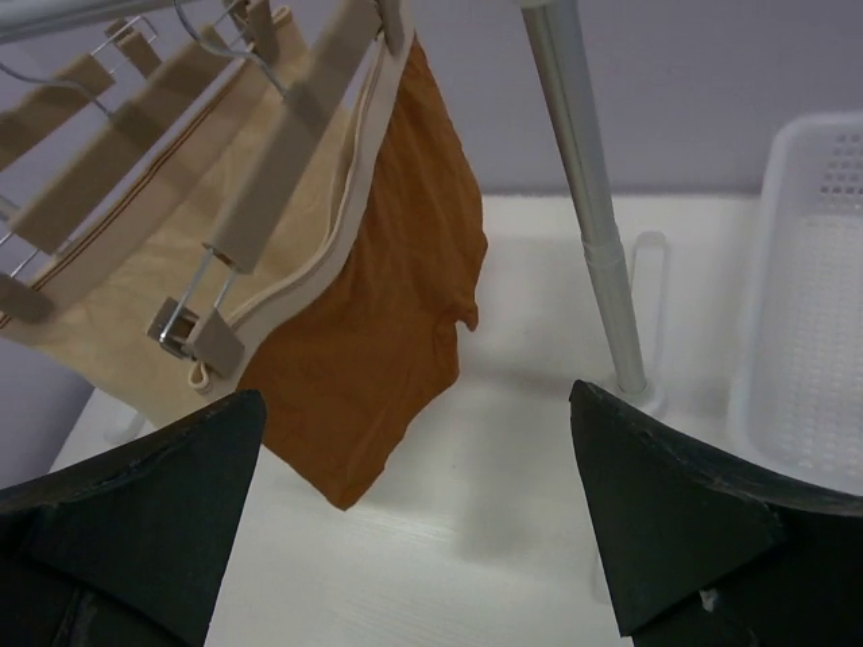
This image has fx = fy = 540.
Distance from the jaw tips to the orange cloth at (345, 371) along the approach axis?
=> 14.5 cm.
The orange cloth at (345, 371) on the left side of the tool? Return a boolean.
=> True
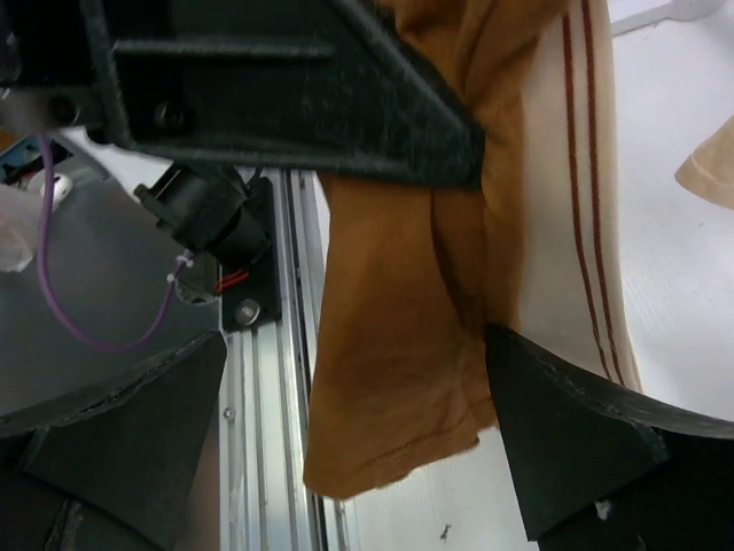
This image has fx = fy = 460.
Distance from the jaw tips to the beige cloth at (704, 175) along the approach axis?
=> 23.0 cm.
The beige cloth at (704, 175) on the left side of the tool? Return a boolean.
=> False
